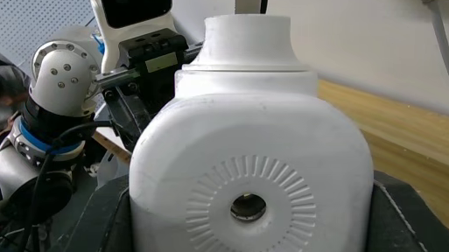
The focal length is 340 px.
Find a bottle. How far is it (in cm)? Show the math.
Location: (251, 172)
Edge pixels: (130, 167), (372, 167)
Apparent size = 372 - 130 = 242 px
Actual size ≈ 5.6 cm
Depth = focal length * actual size / apparent size = 340 * 5.6 / 242 = 7.9 cm
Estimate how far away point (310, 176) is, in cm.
7.7
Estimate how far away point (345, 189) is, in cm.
7.7
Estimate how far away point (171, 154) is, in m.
0.075
